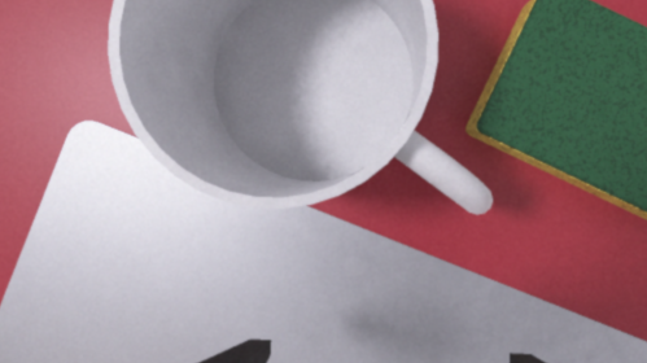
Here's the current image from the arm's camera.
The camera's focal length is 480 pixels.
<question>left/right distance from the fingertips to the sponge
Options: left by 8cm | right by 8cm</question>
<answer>right by 8cm</answer>
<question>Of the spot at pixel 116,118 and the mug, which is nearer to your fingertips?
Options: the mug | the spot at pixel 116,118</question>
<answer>the mug</answer>
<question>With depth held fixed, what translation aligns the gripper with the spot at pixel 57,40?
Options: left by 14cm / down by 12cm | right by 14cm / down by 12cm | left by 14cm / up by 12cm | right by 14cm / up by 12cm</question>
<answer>left by 14cm / up by 12cm</answer>
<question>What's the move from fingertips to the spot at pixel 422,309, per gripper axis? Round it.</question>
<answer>right by 1cm / up by 0cm / forward by 5cm</answer>
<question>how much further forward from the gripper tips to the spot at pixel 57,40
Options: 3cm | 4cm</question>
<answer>4cm</answer>
